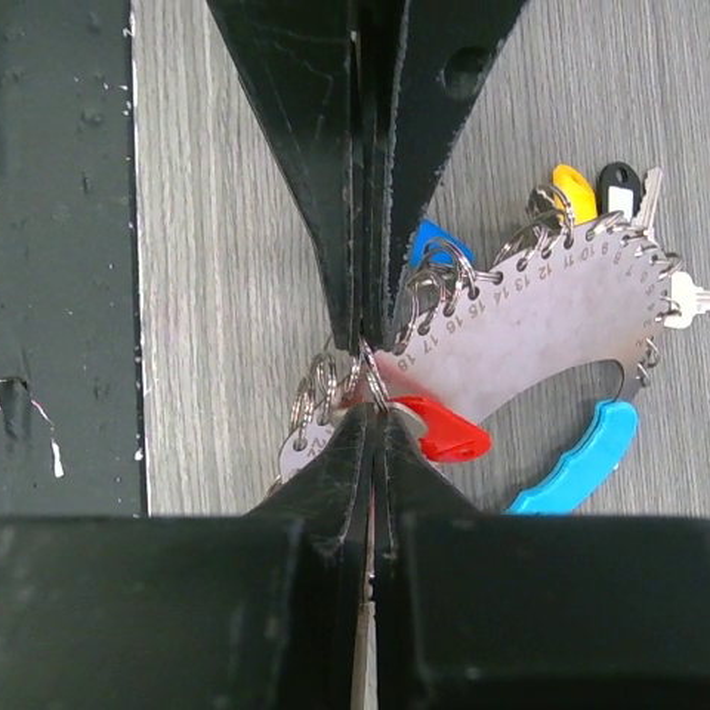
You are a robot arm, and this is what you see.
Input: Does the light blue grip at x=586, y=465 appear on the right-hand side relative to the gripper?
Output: yes
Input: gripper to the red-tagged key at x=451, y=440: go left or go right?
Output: Right.
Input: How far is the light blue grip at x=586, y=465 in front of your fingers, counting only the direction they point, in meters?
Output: 0.033 meters or so.
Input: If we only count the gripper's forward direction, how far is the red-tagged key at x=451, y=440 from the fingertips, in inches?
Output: About 0.4 inches.
